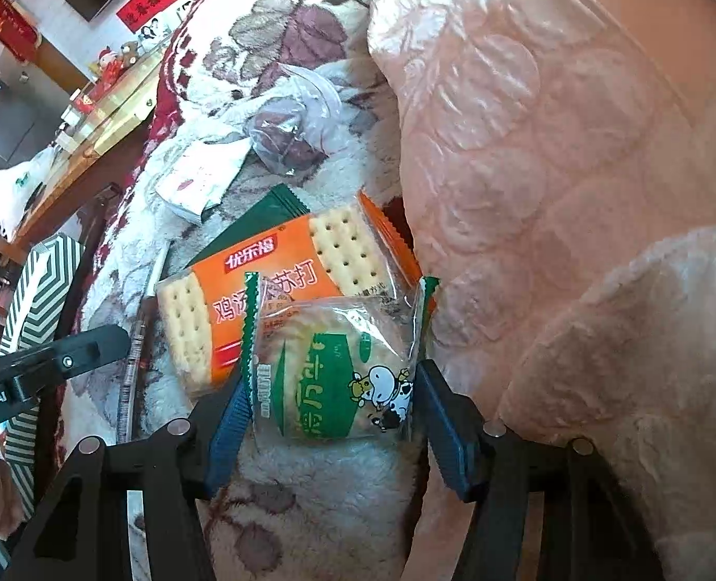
The actual distance between the surface at (x=311, y=508) and the orange soda-cracker pack @ (x=272, y=255) is close to 11.0 cm.
Ranking the white-pink packet @ (x=195, y=183) and the orange soda-cracker pack @ (x=272, y=255) by depth, the farther comes out as the white-pink packet.
Measured from the camera, the surface at (x=311, y=508) is 11.1 cm away.
Measured from the camera, the peach quilt @ (x=571, y=157) is 6.7 cm away.
From the viewpoint of this photo, the dark green packet @ (x=253, y=220) is 16.7 cm away.
In this photo, of the surface at (x=229, y=267) and the surface at (x=574, y=274), the more distant one is the surface at (x=229, y=267).
